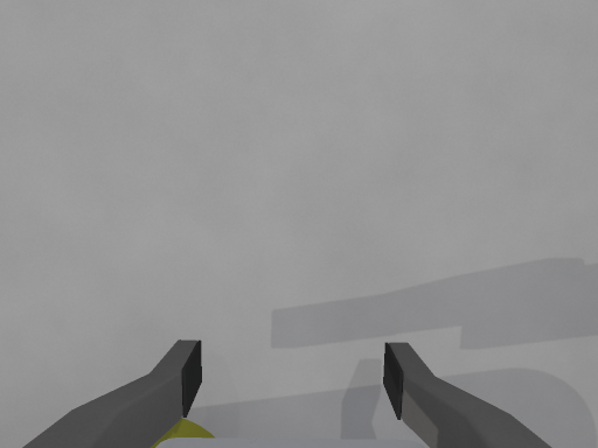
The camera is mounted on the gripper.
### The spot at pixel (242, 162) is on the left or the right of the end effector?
I'd say left.

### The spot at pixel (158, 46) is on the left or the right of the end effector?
I'd say left.

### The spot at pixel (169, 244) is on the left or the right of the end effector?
I'd say left.

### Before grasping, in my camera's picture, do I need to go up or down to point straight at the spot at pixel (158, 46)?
It has to go up to point at the spot at pixel (158, 46).

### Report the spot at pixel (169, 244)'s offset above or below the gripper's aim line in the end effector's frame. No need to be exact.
The spot at pixel (169, 244) is 4 cm up.

